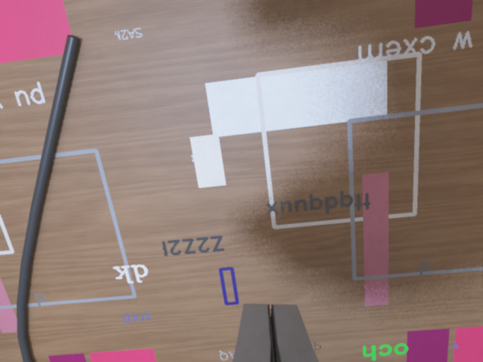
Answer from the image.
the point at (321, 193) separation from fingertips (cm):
8
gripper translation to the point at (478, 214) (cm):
right: 11, up: 1 and forward: 6
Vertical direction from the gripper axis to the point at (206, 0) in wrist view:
up
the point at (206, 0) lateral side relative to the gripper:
left
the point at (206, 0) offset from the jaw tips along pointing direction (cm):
7
